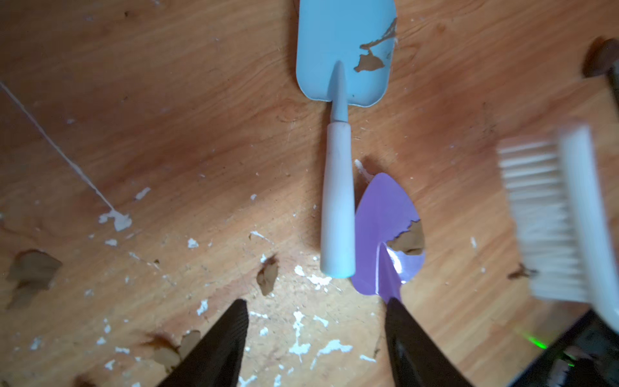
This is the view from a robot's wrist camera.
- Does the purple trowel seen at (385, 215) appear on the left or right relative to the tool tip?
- Going by the photo, right.
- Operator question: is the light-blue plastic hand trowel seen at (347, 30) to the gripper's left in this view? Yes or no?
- no
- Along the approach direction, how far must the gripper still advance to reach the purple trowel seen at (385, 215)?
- 84 mm from the fingertips.
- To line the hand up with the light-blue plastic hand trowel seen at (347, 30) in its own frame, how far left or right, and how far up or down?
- It's 24 mm to the right and 112 mm up in the gripper's frame.
